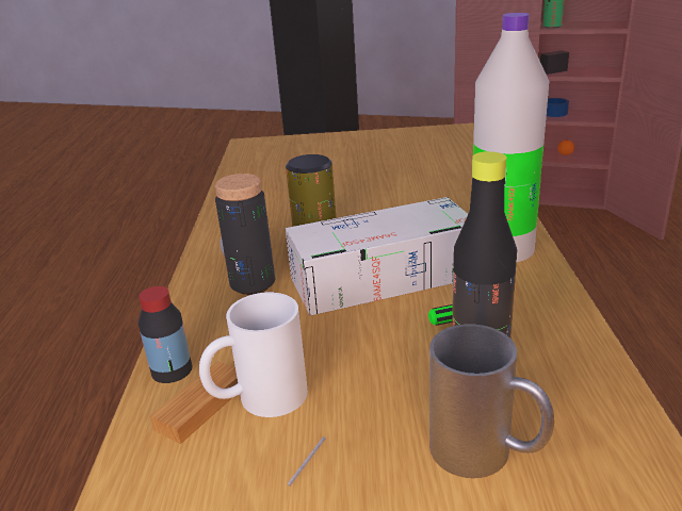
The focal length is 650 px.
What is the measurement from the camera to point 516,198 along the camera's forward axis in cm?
83.4

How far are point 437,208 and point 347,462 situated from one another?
39.4 centimetres

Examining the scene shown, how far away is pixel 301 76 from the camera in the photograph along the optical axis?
2.774 metres

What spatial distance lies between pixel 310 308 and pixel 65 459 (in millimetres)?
1065

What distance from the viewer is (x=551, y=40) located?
97.22 inches

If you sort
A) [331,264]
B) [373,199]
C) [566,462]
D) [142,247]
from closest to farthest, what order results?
[566,462] < [331,264] < [373,199] < [142,247]

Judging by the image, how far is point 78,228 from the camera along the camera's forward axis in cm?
271.0

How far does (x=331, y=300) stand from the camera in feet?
2.615

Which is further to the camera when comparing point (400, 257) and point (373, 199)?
point (373, 199)

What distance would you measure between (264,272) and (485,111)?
0.340 meters

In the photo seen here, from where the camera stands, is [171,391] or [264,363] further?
[171,391]

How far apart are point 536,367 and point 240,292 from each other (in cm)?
37.8

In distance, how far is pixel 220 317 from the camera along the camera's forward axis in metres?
0.807

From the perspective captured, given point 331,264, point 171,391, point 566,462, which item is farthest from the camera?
point 331,264

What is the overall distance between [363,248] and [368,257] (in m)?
0.012

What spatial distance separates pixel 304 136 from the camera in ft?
4.628

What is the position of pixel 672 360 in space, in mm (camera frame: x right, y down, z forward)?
(876, 277, 1728)

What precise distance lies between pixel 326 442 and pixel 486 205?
0.264 meters

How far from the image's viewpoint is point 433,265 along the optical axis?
0.820 meters

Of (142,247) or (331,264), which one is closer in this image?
(331,264)

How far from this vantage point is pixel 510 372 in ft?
1.711

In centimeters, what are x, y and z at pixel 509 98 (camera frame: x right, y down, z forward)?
(20.0, -18.6, 77.5)

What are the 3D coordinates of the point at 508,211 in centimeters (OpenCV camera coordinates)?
(21.6, -5.7, 84.3)
